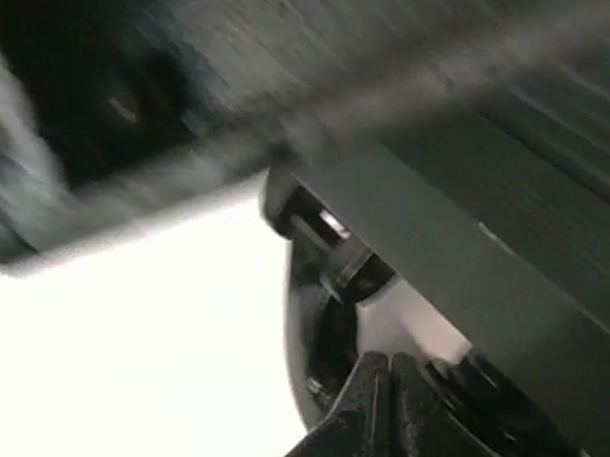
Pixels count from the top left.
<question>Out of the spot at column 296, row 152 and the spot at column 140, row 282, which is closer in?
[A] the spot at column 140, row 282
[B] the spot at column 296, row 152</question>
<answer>B</answer>
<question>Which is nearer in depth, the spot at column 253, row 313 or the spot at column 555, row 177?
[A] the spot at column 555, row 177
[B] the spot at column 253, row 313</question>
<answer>A</answer>
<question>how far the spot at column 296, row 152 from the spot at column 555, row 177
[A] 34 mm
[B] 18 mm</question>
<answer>A</answer>
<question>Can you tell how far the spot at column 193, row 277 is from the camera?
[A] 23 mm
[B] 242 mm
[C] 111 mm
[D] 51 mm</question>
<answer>B</answer>
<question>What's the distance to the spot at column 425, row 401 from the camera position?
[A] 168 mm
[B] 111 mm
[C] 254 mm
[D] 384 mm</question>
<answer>B</answer>
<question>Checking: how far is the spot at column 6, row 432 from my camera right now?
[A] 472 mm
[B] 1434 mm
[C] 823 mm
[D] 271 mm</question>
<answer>D</answer>
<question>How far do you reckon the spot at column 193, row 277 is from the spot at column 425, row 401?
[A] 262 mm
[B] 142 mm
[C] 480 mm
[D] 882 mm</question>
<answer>B</answer>
